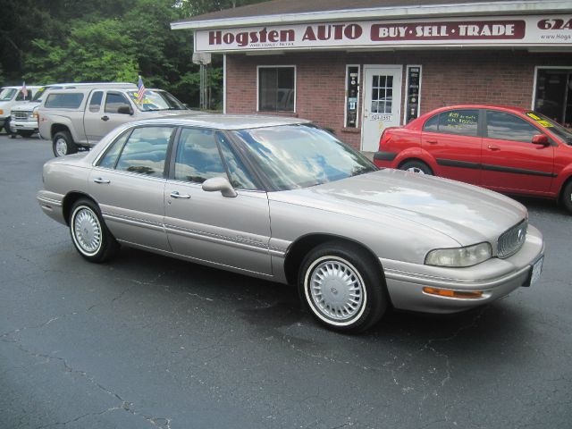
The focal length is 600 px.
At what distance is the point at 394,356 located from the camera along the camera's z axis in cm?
398

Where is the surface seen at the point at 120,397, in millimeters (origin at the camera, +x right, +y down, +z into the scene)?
(-967, 1066, 3475)

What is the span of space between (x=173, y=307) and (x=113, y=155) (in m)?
1.79

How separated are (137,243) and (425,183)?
8.77 ft

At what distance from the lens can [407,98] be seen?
1455 centimetres

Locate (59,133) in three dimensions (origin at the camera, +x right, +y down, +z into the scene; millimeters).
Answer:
(-5590, -1996, 14703)

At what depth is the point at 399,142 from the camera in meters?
9.59

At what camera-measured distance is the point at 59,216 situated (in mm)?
6211

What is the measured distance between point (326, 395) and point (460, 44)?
10.8 m

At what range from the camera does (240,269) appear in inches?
189

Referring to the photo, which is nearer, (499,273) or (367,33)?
(499,273)

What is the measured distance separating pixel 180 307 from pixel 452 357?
7.14 ft

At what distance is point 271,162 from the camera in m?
4.83

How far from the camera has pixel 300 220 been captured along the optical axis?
14.3 ft

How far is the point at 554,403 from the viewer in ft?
11.1

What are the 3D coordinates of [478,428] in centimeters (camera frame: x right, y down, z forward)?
(101, 113, 313)

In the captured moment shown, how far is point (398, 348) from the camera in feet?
13.5

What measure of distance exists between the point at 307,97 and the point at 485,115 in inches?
300

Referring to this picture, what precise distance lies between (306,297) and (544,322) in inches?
71.8

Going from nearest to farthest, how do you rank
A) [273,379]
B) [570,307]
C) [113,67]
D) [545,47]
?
[273,379] < [570,307] < [545,47] < [113,67]

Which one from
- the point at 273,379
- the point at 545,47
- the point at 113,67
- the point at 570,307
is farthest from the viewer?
the point at 113,67

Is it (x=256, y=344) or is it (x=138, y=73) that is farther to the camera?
(x=138, y=73)

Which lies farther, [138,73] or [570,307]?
[138,73]
